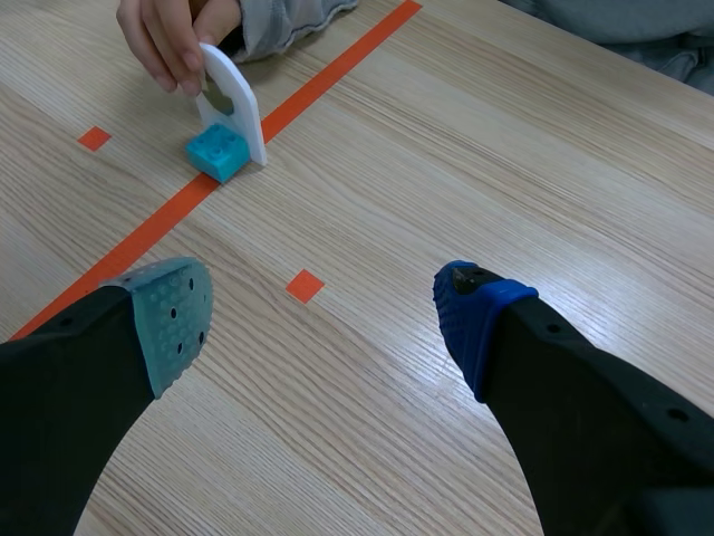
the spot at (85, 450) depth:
8.5 centimetres
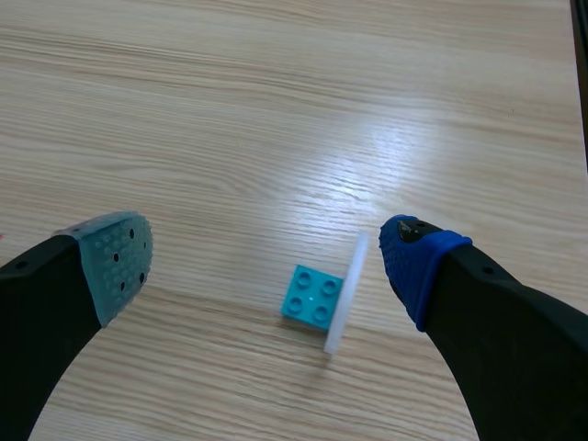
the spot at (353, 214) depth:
26.6 centimetres
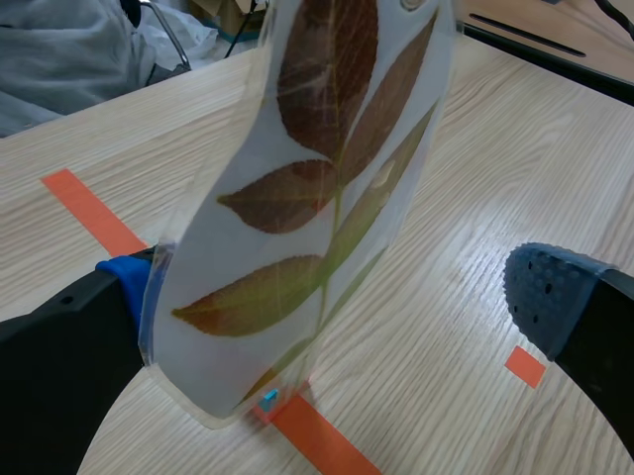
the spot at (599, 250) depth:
30.4 centimetres
